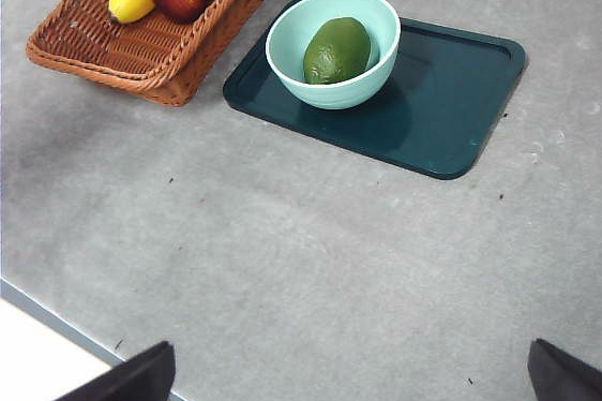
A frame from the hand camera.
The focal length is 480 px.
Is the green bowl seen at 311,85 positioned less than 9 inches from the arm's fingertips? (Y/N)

N

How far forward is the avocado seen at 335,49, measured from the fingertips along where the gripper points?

347 millimetres

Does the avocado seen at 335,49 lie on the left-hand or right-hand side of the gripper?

left

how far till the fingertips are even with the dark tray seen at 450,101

359 millimetres

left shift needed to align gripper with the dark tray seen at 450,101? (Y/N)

N

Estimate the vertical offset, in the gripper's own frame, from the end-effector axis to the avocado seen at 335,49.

74 millimetres up

